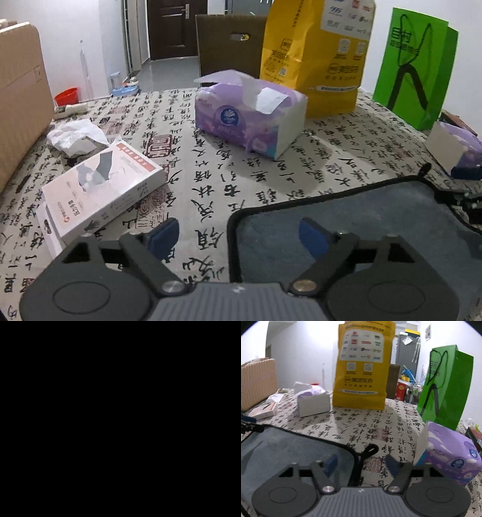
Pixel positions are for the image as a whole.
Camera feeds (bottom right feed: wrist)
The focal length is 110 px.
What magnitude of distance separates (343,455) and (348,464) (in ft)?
0.07

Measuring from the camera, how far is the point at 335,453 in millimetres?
185

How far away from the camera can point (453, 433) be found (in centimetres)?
16.3

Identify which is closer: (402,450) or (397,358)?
(402,450)

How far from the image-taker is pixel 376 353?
0.24m

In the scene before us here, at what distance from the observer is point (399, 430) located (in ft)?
0.91

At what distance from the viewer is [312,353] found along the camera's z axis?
2131 millimetres

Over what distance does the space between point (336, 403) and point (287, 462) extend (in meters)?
0.25

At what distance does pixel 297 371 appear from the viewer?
244.9 centimetres

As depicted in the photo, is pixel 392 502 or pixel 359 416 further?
pixel 359 416

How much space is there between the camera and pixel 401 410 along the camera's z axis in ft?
1.27

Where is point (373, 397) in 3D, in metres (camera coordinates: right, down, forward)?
(0.035, -0.098, 0.336)

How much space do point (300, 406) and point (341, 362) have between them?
16.5 centimetres

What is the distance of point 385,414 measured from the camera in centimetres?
34.5

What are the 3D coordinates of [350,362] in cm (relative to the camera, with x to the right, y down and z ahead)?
(-3.1, -17.8, 25.7)

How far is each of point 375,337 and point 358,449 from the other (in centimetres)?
27.9

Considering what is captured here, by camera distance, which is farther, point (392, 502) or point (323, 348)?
point (323, 348)

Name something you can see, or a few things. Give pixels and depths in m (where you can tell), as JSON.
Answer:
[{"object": "towel", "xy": [286, 449], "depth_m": 0.176}, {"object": "beige suitcase", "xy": [257, 382]}]
